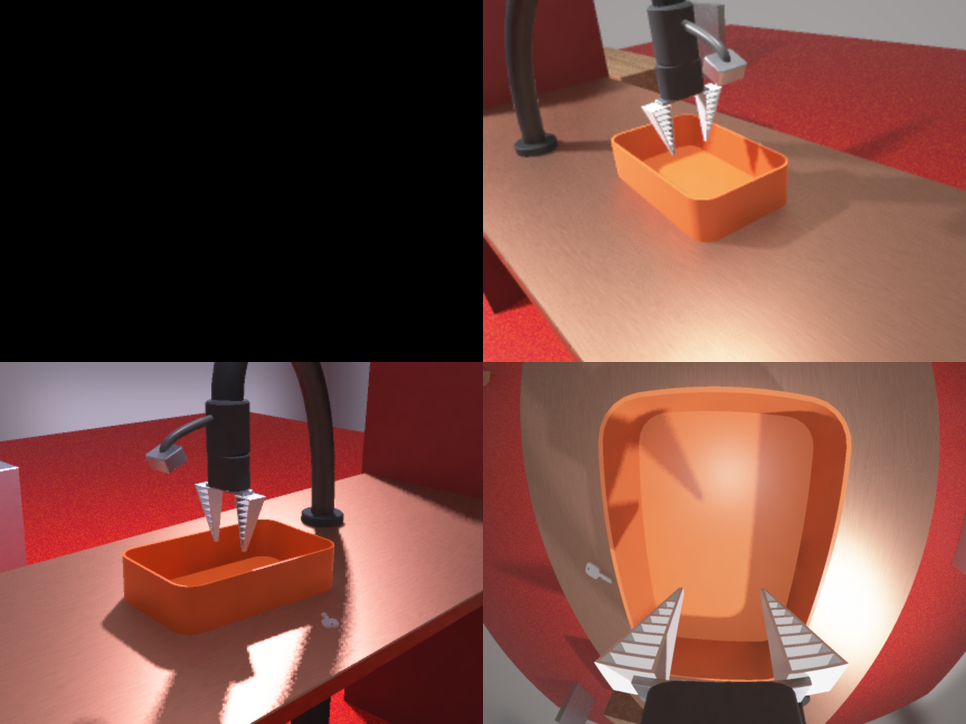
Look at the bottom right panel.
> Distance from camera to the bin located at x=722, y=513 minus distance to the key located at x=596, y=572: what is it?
Depth difference is -3.9 cm.
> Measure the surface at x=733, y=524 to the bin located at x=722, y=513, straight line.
My estimate is 1.6 cm.
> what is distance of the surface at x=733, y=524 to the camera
Roughly 22.8 cm.
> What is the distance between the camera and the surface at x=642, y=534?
Maybe 23.1 cm.
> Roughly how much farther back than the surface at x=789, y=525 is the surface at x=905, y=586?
About 3.6 cm.
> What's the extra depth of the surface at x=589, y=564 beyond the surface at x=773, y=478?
by 5.1 cm
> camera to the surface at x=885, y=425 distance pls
The camera is 17.3 cm from the surface at x=885, y=425.
